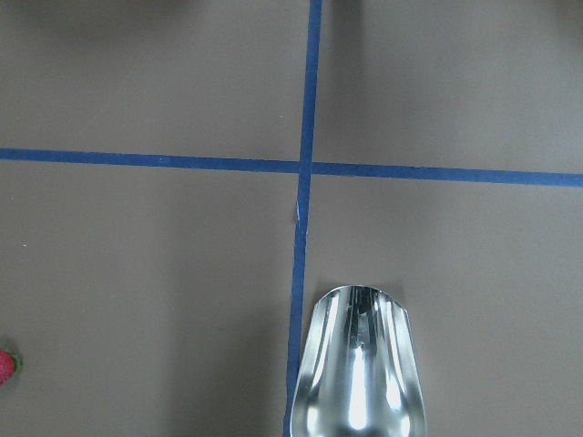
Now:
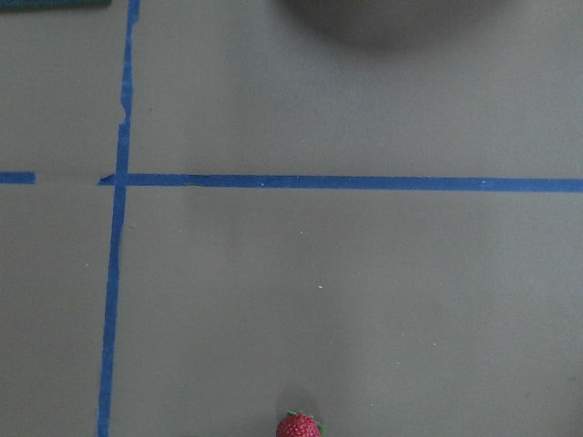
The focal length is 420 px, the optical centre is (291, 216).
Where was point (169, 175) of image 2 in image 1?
out of view
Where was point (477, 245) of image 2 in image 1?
[153, 213]
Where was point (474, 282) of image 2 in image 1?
[148, 245]
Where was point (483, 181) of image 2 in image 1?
[161, 158]
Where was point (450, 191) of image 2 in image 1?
[134, 166]
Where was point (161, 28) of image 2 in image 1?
out of view
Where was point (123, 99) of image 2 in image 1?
out of view
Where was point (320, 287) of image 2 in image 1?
[24, 245]
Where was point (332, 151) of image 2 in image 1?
[39, 128]
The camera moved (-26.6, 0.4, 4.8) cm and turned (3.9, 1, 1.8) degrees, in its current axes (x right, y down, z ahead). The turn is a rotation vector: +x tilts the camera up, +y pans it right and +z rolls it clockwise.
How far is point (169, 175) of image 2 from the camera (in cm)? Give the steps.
Match in image 1: out of view, so can't triangulate
Depth ≈ 33.6 cm
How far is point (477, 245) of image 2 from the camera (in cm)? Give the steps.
Match in image 1: (153, 213)
Lens distortion: small
With the camera's turn undone = (153, 213) rotated by (-3.9, -1, -1.8) degrees = (145, 246)
Disparity in x = 145 - 477 = -332 px
Pixels from centre = 145 - 291 = -146 px
Depth = (focal length · move right - pixels from centre · move ahead) / disparity = (420 · (-26.6) - (-146) · 4.8) / (-332) = (-11172 - (-700.8)) / (-332) = -10471.2 / (-332) = 31.5 cm
